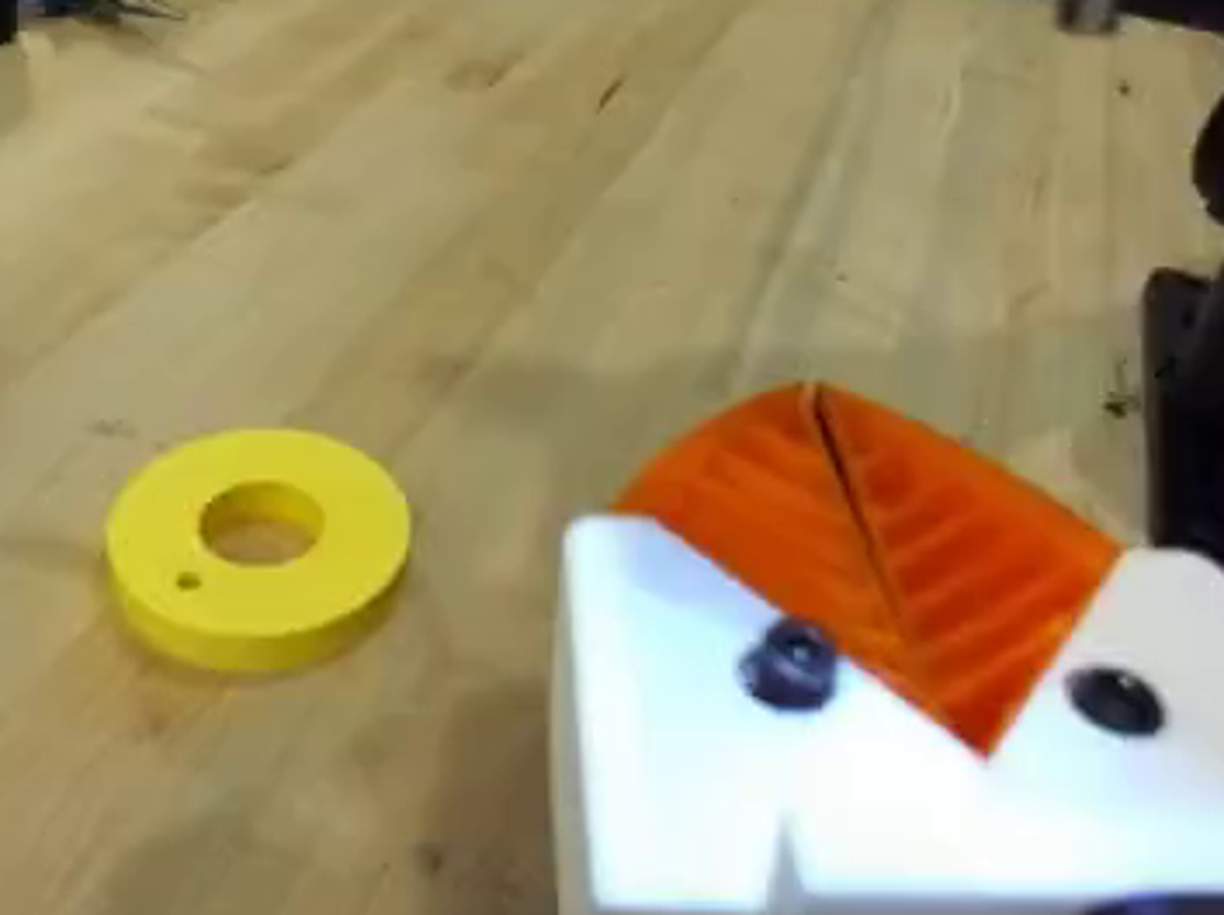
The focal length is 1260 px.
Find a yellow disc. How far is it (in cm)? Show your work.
Position in the image: (234, 615)
Endpoints: (109, 551), (407, 551)
Size in pixels = 407 - 109 = 298 px
True size ≈ 8.5 cm
Depth = focal length × true size / size in pixels = 1260 × 8.5 / 298 = 35.9 cm
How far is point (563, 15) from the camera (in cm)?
78.0
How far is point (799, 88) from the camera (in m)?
0.725
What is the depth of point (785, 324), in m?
0.522
